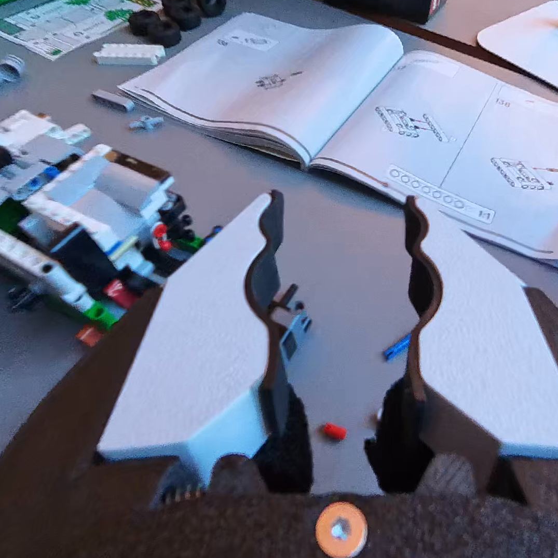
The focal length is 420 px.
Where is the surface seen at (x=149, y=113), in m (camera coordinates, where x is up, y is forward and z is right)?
(0.139, 0.355, -0.104)

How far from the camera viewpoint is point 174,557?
0.174ft

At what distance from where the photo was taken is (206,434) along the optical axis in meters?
0.069

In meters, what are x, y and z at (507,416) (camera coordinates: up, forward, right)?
(-0.021, 0.063, 0.036)

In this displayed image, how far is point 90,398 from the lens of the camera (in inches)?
3.05

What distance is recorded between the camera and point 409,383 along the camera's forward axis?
0.246 feet

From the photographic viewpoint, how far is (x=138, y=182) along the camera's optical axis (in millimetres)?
218

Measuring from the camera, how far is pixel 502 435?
6.1cm

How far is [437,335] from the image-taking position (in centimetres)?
7.8

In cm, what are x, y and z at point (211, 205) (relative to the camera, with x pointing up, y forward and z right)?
(5.2, 29.0, -4.3)

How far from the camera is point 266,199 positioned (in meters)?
0.127

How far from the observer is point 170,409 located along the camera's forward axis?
74 mm

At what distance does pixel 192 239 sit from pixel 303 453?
0.445 feet
